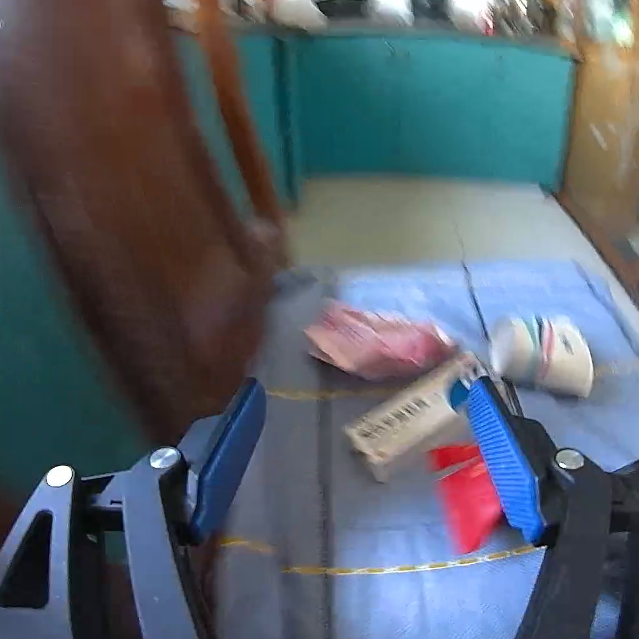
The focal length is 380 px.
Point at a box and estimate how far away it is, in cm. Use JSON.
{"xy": [412, 423], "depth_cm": 27.8}
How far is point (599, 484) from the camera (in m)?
0.061
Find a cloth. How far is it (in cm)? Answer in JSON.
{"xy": [412, 603], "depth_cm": 18.0}
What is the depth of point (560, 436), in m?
0.273
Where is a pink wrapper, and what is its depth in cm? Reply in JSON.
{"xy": [375, 342], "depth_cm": 30.6}
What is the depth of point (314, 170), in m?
1.770
